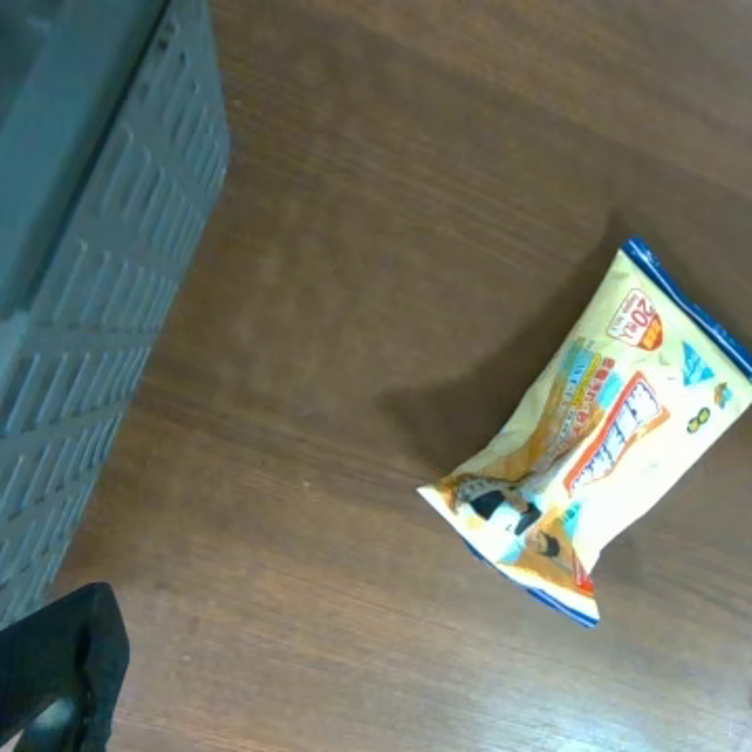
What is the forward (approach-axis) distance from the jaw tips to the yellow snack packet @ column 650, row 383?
300 mm
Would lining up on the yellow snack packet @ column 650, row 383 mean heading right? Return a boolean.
True
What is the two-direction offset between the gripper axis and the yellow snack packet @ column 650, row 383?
113 mm to the right, 113 mm down
